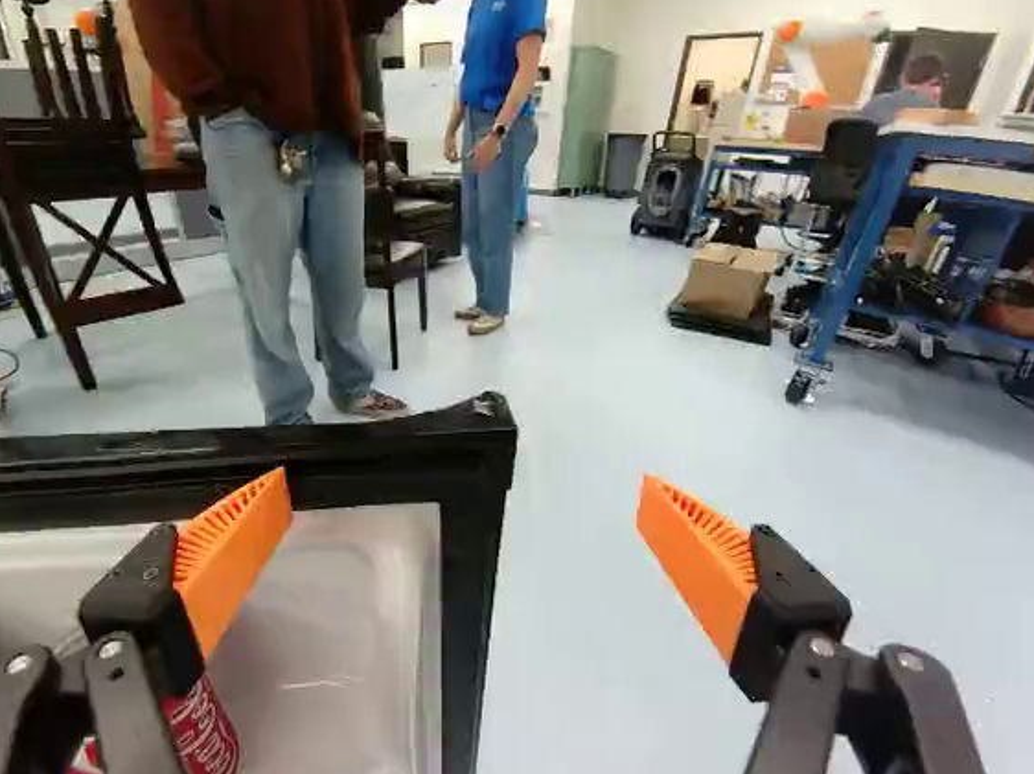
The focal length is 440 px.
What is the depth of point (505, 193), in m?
2.026
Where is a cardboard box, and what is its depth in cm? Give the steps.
Position in the image: (729, 274)
Opposite edges: (693, 266), (764, 290)
Apparent span = √((764 - 693)² + (290 - 266)²) = 75 px
True span ≈ 38.9 cm
Depth = focal length · true span / apparent span = 440 · 38.9 / 75 = 228.2 cm
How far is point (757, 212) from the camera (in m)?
3.685
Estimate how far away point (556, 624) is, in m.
0.943
